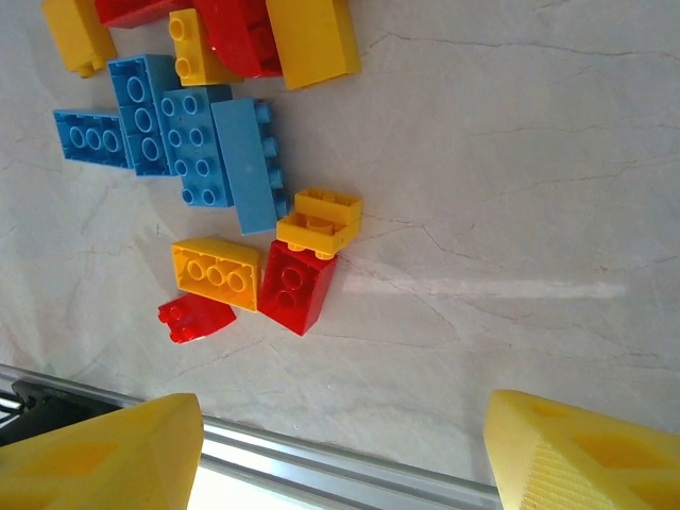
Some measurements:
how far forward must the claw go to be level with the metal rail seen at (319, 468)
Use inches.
5.6
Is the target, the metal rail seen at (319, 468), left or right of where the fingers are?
left
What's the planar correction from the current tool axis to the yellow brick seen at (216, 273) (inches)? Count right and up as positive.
(-3.0, -2.0)
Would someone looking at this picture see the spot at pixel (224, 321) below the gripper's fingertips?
no
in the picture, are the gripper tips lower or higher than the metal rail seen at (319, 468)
higher
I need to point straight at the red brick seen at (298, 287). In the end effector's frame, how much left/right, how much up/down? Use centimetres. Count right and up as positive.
(-2.2, -4.2)
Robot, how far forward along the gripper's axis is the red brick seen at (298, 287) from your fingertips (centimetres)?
12.7
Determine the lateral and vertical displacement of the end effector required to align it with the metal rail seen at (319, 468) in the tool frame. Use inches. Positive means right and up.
(-0.6, -8.2)
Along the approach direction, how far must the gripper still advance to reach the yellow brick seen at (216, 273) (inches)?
6.2
